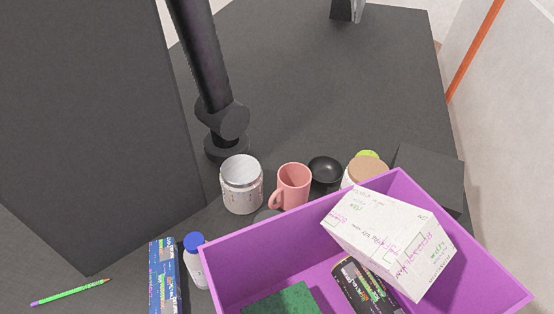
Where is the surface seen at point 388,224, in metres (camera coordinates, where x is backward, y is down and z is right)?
(-0.303, 0.073, 0.120)

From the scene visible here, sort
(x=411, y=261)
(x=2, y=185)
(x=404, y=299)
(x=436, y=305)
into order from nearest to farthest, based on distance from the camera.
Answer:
(x=411, y=261)
(x=2, y=185)
(x=436, y=305)
(x=404, y=299)

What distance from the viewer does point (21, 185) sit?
0.34 metres

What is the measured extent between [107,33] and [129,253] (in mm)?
402

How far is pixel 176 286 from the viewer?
468 millimetres

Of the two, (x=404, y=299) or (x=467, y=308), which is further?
(x=404, y=299)

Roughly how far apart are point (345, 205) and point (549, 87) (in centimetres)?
70.6

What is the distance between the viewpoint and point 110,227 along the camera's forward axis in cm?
47.3

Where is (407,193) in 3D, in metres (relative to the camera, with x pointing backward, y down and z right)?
(-0.408, 0.053, 0.190)

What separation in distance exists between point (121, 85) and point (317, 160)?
46.3 centimetres

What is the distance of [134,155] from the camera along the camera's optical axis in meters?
0.42

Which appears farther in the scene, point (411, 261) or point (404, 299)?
point (404, 299)

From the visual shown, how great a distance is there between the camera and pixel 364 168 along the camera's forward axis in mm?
541

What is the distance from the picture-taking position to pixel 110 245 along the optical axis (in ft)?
1.62

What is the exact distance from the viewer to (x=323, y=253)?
50.8 centimetres

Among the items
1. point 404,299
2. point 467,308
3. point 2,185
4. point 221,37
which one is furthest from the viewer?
point 221,37

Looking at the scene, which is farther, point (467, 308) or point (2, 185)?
point (467, 308)

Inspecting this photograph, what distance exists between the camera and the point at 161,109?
0.41m

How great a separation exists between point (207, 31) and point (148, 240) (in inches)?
16.06

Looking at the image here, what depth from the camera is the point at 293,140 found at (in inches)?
30.62

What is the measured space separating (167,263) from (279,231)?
0.24 m

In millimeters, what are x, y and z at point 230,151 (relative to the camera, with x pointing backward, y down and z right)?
(-691, -14, -115)

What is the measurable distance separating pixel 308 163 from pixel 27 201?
0.51 meters
